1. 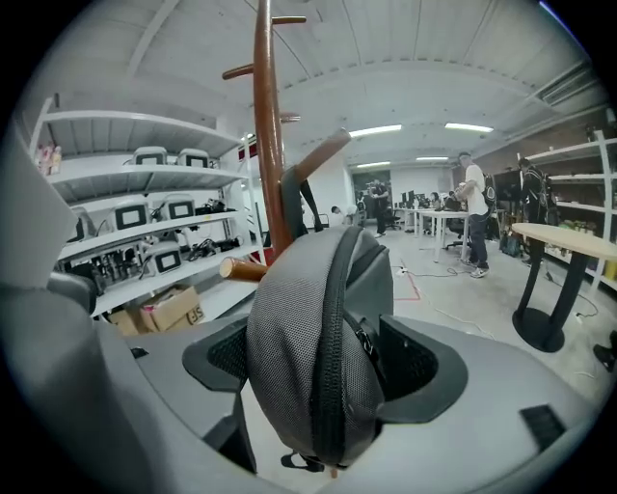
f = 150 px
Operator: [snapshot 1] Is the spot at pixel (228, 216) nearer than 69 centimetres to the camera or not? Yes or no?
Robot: no
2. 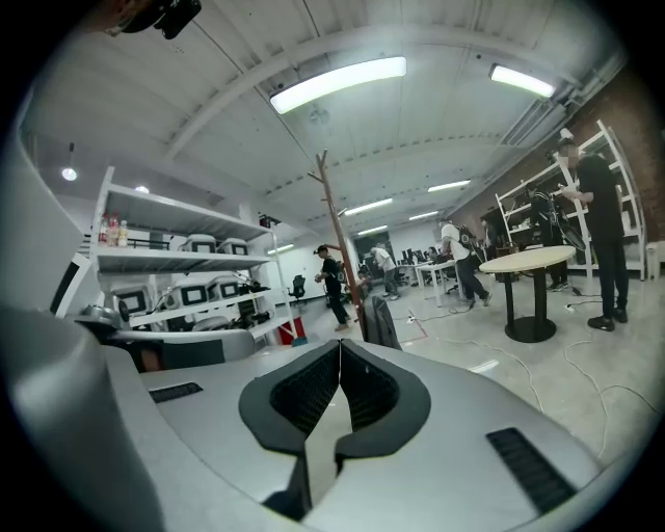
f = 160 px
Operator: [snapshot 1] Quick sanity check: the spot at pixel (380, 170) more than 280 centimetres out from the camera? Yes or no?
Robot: yes
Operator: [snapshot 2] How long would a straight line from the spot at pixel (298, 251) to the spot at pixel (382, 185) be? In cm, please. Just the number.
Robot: 349
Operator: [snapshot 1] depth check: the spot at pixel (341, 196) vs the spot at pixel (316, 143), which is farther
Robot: spot at pixel (341, 196)
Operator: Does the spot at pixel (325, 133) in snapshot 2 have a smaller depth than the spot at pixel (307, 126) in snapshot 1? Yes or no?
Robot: yes
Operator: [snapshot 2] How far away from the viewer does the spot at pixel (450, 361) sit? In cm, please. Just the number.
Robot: 110
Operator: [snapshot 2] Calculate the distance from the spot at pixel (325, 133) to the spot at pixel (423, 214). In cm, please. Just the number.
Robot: 440
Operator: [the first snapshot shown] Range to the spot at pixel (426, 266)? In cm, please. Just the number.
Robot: 174
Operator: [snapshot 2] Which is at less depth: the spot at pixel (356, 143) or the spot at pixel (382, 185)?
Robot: spot at pixel (356, 143)
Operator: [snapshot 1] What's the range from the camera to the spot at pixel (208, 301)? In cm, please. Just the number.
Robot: 126
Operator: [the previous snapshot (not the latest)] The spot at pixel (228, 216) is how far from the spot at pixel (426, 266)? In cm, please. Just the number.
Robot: 252
